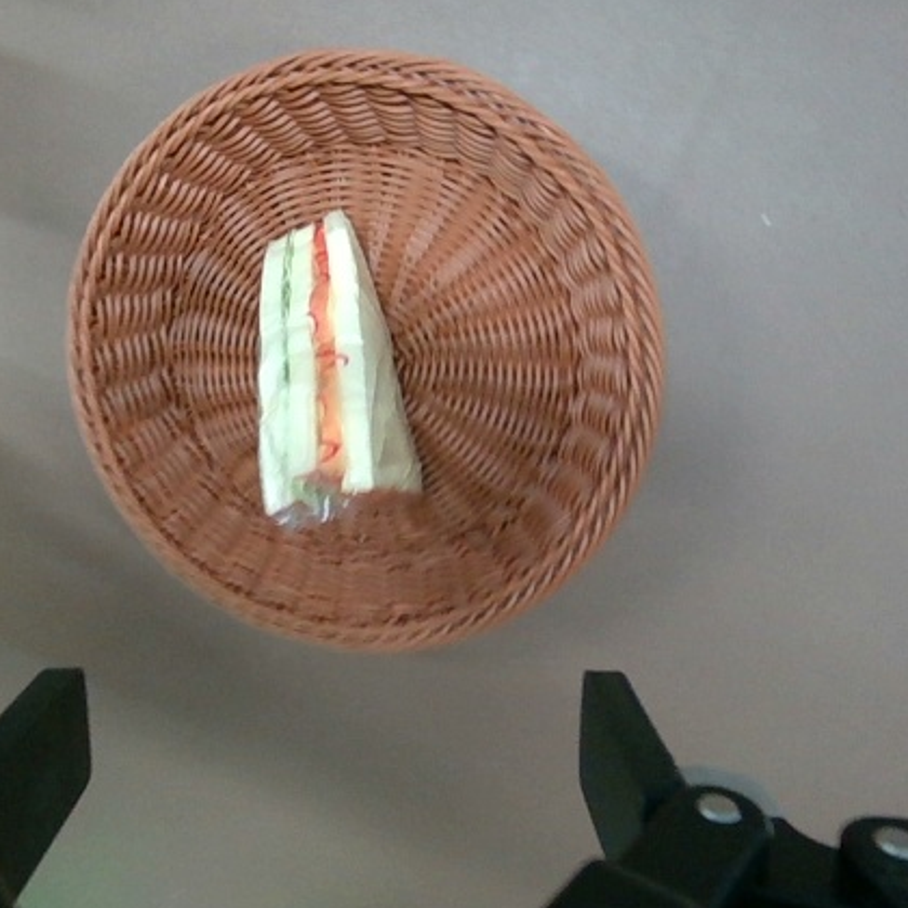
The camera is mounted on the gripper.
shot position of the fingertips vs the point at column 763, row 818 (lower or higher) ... higher
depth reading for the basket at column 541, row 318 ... 17 inches
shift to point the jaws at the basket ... right 3 inches, then up 2 inches
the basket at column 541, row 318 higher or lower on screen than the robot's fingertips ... higher
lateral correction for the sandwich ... left
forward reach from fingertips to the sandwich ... 8 inches
